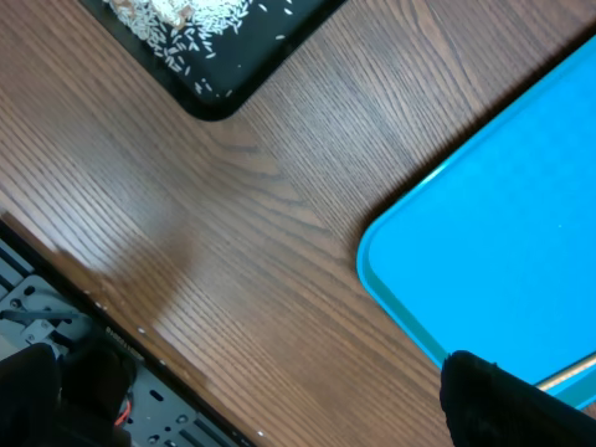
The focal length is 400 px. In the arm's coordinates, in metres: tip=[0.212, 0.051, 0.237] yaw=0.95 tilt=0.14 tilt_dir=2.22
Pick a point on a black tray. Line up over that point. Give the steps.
Black tray: pixel (248, 50)
Spot straight below the gripper: (239, 169)
Error right in the image: about 0.007 m
Error up in the image: about 0.091 m
Image right, in the arm's axes = (cos(yaw), sin(yaw)) = (cos(0.95), sin(0.95)) = (0.582, 0.813)
Image up, in the arm's axes = (-sin(yaw), cos(yaw)) = (-0.813, 0.582)
Move = error right * image right + error up * image up = 0.007 * (0.582, 0.813) + 0.091 * (-0.813, 0.582) = (-0.070, 0.059) m
Goal = tip + move = (0.212, 0.051) + (-0.070, 0.059) = (0.142, 0.110) m
Distance to move = sqrt((-0.070)^2 + 0.059^2) = 0.092 m
Lined up before the move (within 0.02 m)? 0.092 >= 0.02, so no
